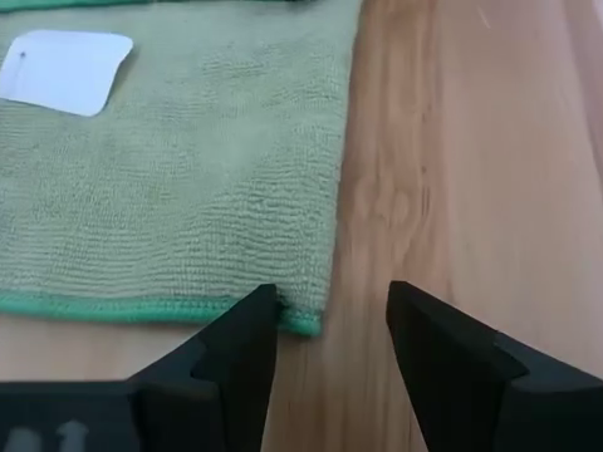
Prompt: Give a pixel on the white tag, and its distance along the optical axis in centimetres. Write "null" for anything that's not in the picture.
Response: x=65, y=68, 15.3 cm

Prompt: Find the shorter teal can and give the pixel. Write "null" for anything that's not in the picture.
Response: null

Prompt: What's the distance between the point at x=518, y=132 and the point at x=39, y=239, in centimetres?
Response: Straight line: 15.4 cm.

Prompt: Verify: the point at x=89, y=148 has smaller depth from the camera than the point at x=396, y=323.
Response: No.

